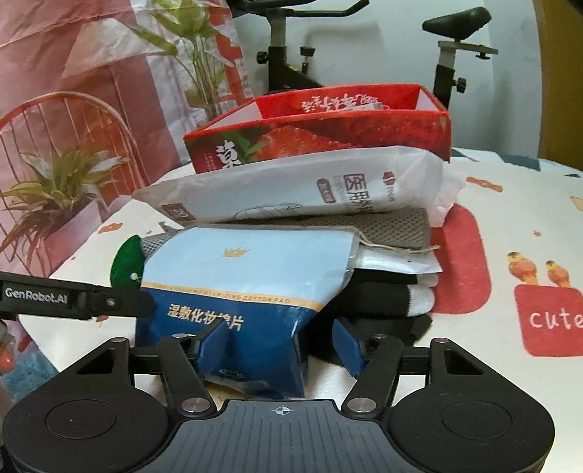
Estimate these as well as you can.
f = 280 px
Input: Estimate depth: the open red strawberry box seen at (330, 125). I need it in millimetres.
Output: around 255 mm
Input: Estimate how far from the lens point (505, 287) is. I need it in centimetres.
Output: around 19.7 cm
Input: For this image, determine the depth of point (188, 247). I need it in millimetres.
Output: around 234 mm
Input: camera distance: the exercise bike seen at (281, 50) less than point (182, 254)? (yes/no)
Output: no
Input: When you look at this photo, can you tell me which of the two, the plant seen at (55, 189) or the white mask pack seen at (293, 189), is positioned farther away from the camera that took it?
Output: the plant
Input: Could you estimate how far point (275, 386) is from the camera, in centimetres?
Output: around 15.3 cm
